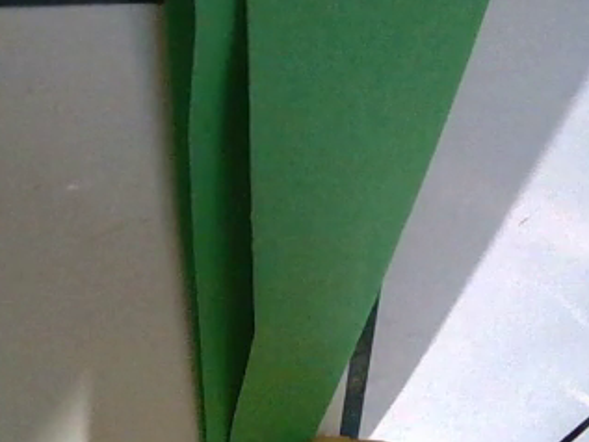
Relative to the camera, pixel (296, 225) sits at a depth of 2.7 in.
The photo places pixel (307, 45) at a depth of 2.4 in.
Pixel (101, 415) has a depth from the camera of 2.6 in.
